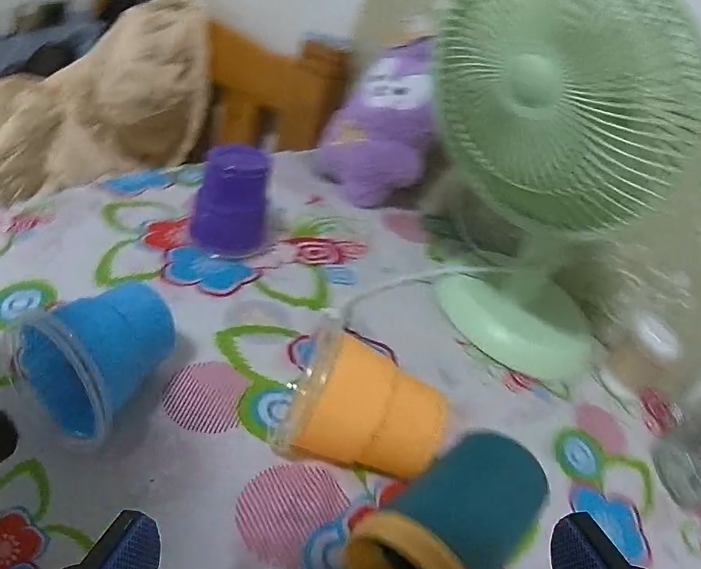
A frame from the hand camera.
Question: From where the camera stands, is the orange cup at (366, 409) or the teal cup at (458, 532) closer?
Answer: That's the teal cup.

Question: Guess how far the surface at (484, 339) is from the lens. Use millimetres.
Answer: The surface at (484, 339) sits about 382 millimetres away.

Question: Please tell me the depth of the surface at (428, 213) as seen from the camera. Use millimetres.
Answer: That's 577 millimetres.

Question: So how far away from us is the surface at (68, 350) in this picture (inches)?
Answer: Looks like 7.1 inches.

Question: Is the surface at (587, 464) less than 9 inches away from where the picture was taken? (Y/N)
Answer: N.

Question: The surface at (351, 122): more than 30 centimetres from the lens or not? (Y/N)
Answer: Y.

